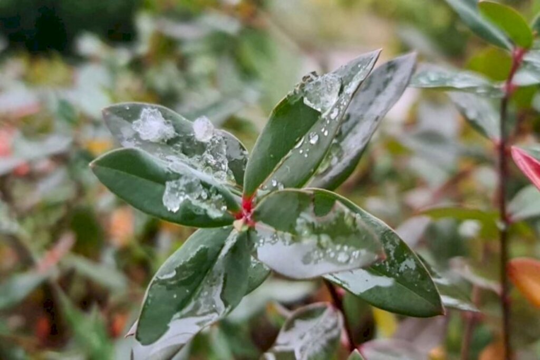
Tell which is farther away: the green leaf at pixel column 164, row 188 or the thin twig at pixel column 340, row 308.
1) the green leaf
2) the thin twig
2

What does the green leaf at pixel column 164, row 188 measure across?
12mm

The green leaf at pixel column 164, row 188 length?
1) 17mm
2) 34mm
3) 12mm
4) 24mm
2

